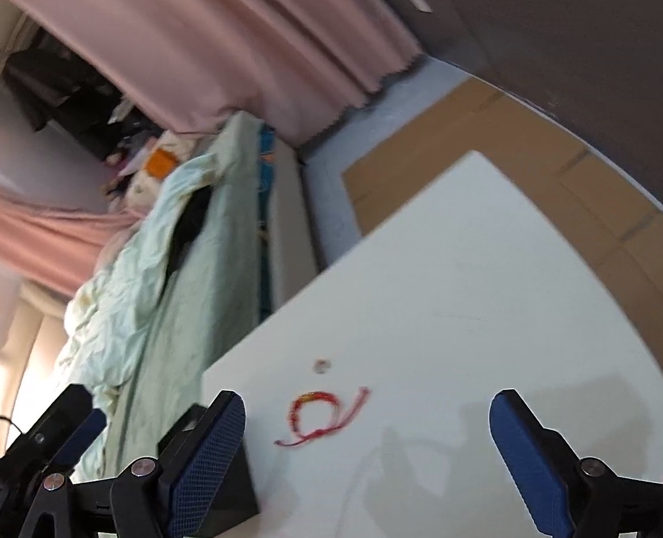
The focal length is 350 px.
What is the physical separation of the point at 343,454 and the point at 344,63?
5.073 feet

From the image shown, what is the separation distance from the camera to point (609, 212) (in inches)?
21.76

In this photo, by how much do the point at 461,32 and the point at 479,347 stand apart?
3.630ft

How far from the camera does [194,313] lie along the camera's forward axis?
0.603 metres

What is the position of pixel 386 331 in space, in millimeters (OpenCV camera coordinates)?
(43, 49, 268)

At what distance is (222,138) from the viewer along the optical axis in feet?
4.304

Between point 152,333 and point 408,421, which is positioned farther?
point 152,333

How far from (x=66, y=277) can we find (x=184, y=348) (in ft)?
6.705

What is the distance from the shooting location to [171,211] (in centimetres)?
82.7

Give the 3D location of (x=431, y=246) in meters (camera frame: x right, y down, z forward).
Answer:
(0.080, -0.019, 0.276)

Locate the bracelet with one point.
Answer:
(315, 416)

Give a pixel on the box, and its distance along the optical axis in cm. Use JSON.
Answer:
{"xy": [228, 501], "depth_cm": 24.7}

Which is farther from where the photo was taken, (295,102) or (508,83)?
(295,102)

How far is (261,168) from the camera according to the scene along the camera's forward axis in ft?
3.795

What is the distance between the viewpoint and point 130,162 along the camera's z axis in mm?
1932

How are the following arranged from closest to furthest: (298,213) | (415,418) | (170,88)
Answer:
(415,418), (298,213), (170,88)

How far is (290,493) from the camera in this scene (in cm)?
25.3

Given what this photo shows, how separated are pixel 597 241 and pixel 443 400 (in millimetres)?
589

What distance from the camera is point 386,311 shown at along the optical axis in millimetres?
278

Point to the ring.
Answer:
[322,365]
